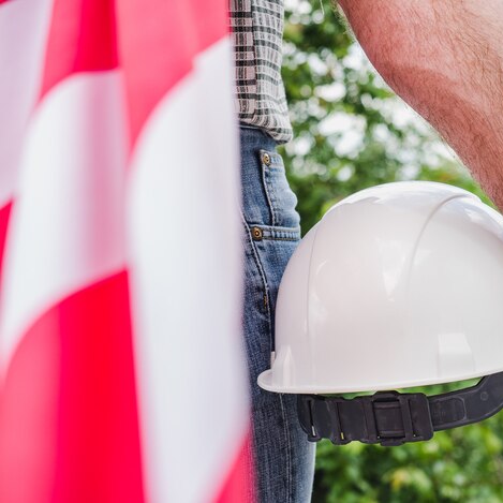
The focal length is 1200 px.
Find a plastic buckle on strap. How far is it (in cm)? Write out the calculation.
Pixel: (399, 418)
Opposite edges: (367, 417), (430, 419)
Size in the image = √((430 − 367)² + (419 − 417)²) = 63 px
Real size ≈ 5.1 cm
Distance from the camera = focal length × real size ÷ size in the image = 1200 × 5.1 ÷ 63 = 97.1 cm
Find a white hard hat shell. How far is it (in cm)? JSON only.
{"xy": [404, 295], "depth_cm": 95.2}
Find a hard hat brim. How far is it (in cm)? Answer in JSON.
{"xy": [387, 386], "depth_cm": 95.2}
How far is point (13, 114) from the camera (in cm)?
75.1
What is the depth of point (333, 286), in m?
0.97
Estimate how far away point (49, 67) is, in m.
0.74
